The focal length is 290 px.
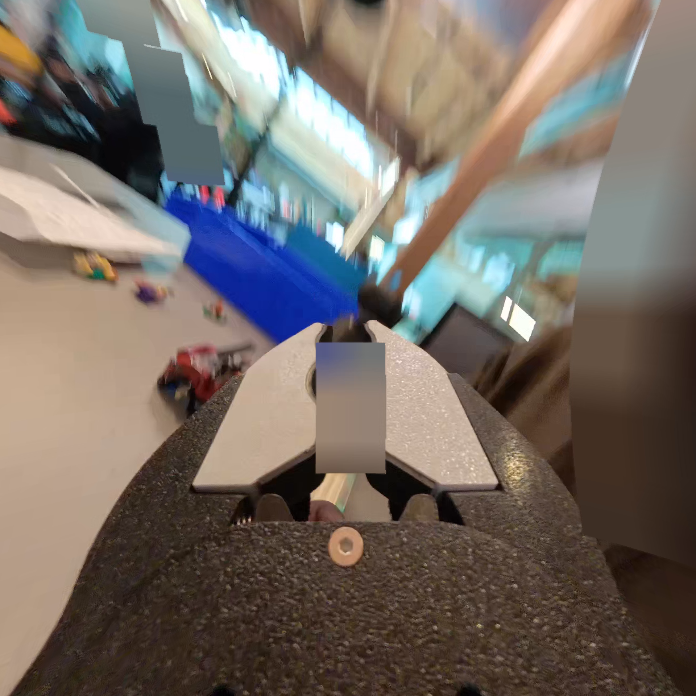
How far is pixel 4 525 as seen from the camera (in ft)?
0.42

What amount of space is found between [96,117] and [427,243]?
1951 millimetres

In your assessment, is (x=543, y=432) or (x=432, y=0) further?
(x=432, y=0)

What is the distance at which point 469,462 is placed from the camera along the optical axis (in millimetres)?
68

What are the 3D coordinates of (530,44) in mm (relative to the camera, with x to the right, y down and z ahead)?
(1279, -2131, 2047)

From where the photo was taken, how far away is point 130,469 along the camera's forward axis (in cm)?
17.8

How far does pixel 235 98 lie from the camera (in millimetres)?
3902

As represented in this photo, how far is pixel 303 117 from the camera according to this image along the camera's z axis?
13.493ft

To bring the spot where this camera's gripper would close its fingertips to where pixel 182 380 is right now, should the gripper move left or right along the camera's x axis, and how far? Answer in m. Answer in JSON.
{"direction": "left", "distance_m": 0.135}

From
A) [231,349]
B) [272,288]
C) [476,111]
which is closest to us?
[231,349]

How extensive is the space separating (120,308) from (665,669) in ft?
1.64

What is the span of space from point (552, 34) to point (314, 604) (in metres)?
2.37

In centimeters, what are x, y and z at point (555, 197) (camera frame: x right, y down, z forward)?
(204.1, -147.5, 286.7)

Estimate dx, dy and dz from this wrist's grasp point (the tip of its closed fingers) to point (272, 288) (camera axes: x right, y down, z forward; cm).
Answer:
(-11.5, -8.2, 30.2)

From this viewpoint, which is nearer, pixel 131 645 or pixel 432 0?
pixel 131 645

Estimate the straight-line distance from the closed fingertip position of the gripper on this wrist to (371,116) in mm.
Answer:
5137

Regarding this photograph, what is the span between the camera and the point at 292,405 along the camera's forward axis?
83 millimetres

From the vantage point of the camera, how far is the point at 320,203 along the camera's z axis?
4.56 metres

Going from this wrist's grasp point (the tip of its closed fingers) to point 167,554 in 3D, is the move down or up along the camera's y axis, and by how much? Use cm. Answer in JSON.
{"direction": "down", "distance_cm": 4.7}

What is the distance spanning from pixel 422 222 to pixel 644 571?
1.85 meters

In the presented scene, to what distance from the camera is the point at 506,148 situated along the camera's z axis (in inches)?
63.22

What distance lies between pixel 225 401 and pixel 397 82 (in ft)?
16.34

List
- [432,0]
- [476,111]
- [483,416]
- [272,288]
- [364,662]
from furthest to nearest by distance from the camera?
[476,111] > [432,0] > [272,288] > [483,416] > [364,662]

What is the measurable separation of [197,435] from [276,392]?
0.076ft

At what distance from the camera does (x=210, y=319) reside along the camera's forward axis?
39.5cm

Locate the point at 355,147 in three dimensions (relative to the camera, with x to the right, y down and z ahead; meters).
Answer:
(0.114, -2.936, 4.281)

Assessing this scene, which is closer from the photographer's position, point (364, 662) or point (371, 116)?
point (364, 662)
